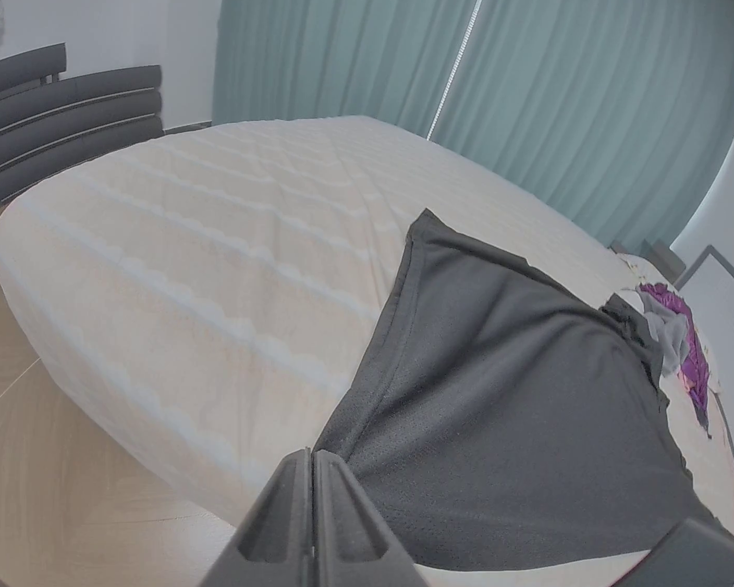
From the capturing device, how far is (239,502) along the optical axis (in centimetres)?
12.0

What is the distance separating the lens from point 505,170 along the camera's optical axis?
1.444 metres

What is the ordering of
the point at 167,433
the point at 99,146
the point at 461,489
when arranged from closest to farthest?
1. the point at 167,433
2. the point at 461,489
3. the point at 99,146

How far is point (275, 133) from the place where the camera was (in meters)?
0.551

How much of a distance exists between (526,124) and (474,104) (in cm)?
29.5

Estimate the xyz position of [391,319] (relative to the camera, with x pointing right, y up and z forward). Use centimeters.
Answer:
(1.9, -2.0, 21.6)

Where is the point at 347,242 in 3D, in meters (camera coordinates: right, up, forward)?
(-0.020, 0.055, 0.290)

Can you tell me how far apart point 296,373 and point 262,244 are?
0.137 metres

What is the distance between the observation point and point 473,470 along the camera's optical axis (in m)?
0.149

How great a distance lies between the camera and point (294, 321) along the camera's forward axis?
0.634 feet

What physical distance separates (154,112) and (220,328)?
2115mm

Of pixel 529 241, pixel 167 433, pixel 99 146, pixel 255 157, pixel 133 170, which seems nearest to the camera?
pixel 167 433

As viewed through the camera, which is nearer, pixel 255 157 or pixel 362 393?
pixel 362 393

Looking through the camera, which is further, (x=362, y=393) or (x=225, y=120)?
(x=225, y=120)

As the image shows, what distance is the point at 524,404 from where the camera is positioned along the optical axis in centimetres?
19.6

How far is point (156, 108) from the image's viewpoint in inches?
49.85

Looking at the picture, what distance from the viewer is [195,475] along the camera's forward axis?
0.401ft

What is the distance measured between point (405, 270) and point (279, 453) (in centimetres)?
20.1

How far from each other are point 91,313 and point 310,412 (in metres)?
0.180

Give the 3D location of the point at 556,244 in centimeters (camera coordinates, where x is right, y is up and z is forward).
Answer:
(51.1, 13.8, 66.5)

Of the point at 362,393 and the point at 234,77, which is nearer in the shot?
the point at 362,393

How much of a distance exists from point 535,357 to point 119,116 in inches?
84.60

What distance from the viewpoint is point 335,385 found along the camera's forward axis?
169 millimetres
